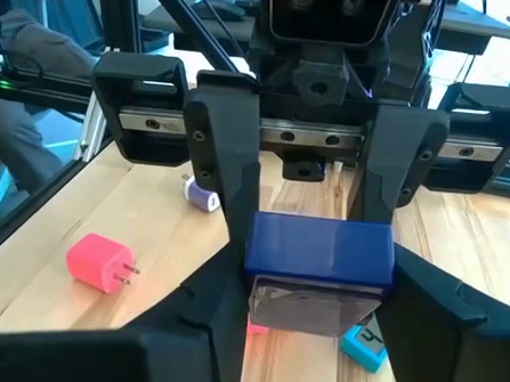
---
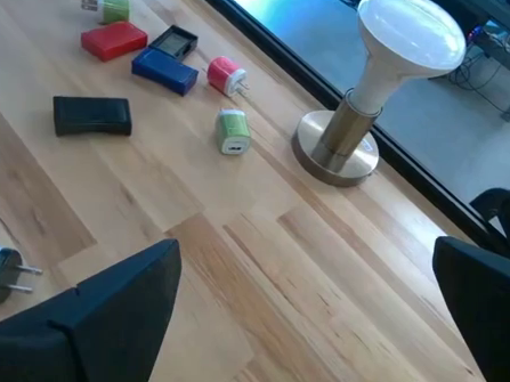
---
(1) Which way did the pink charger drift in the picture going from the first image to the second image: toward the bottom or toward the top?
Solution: toward the top
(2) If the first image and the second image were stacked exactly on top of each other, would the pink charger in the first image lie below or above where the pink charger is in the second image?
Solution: below
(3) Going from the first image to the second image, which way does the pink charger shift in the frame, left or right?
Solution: right
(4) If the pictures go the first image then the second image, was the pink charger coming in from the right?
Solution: no
